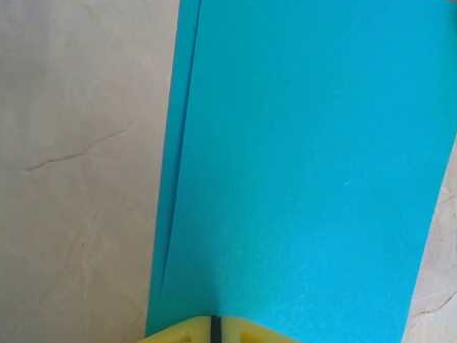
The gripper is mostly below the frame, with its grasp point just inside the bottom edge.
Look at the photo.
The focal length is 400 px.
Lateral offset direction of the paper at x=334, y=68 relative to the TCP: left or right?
Right.
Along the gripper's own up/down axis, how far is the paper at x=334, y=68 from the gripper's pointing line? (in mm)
57 mm up.
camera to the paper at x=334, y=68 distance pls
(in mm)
90 mm.
